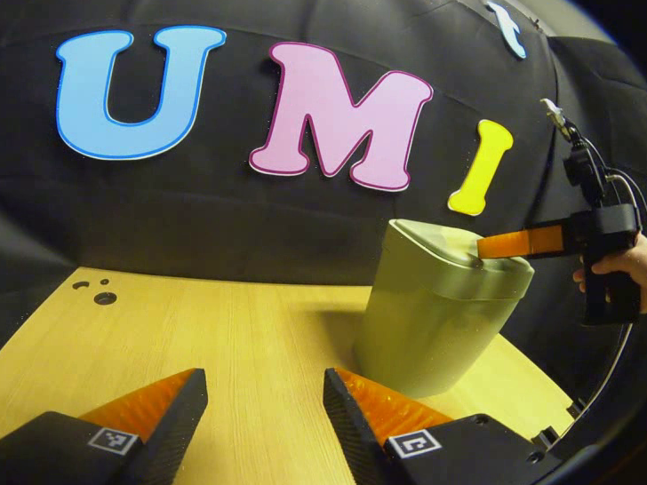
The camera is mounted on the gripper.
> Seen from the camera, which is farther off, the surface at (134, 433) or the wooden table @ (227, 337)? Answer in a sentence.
That's the wooden table @ (227, 337).
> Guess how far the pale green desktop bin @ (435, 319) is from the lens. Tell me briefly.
31.9 cm from the camera.
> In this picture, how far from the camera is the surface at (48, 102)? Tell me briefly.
Around 27.5 cm.
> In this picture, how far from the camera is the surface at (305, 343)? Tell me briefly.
Approximately 49.6 cm.
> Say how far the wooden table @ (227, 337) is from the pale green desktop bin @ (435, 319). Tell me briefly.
Approximately 35.3 cm.
